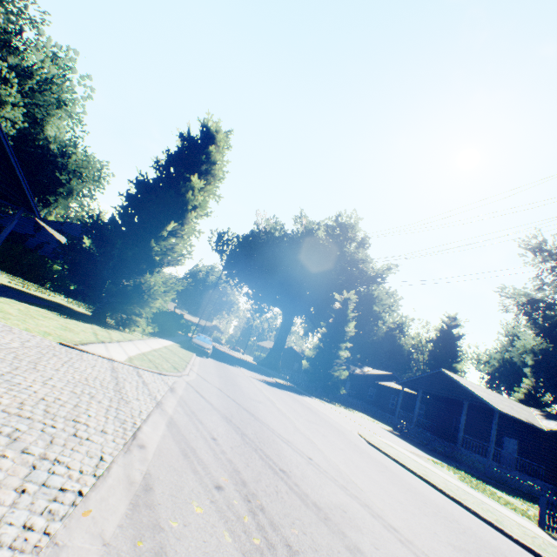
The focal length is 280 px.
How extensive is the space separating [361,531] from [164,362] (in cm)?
957

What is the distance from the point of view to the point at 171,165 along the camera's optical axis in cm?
2216

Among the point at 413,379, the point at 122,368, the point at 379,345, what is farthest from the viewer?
the point at 379,345

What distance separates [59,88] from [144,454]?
3438 cm

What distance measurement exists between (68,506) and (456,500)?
1037 cm

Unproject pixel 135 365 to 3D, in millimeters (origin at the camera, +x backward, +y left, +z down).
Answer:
(-8766, 4506, 2726)

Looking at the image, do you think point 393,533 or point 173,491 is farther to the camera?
point 393,533

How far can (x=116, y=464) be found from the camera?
3258mm

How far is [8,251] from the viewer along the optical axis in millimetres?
30375

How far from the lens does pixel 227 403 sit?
9.07m

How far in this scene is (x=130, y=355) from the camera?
1002cm

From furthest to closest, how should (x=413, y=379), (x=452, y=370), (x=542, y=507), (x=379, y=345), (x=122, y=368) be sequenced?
(x=379, y=345) > (x=452, y=370) > (x=413, y=379) > (x=542, y=507) > (x=122, y=368)

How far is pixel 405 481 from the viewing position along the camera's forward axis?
8320 millimetres

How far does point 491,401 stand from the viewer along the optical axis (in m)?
20.8

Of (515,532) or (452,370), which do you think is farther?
(452,370)

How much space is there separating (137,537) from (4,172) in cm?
1870

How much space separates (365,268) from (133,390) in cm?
6280

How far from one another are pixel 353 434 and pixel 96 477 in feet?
43.1

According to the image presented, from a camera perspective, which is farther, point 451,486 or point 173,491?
point 451,486

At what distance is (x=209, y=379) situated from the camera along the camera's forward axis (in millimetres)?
12812

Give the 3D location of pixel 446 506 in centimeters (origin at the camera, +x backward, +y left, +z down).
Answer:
(-751, -454, 614)

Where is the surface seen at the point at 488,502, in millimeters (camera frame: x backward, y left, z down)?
(-9734, -7346, 7833)

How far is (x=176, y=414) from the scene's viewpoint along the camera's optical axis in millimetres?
5887
